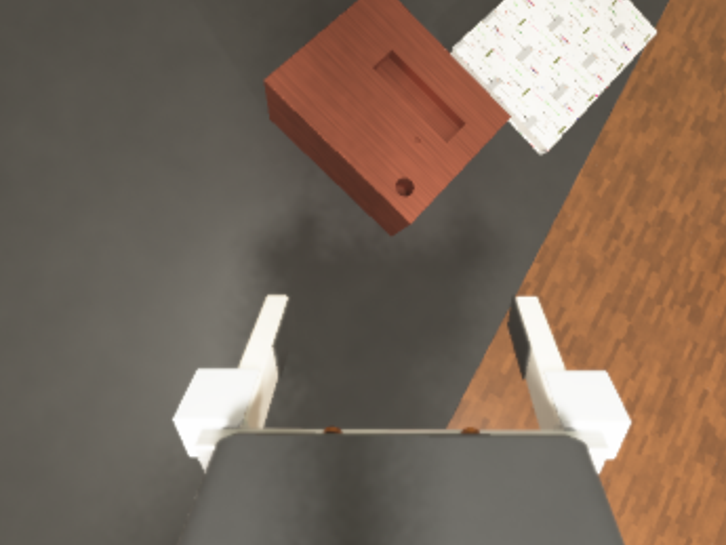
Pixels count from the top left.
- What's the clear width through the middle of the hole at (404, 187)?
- 1.6 centimeters
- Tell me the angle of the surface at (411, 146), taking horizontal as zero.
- 1 degree
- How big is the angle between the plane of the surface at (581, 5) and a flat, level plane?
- 0 degrees
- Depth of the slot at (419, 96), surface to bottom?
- 1.2 centimeters
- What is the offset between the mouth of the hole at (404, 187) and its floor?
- 2.7 centimeters
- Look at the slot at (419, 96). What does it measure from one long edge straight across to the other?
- 2.5 centimeters
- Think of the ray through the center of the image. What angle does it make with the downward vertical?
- 9 degrees
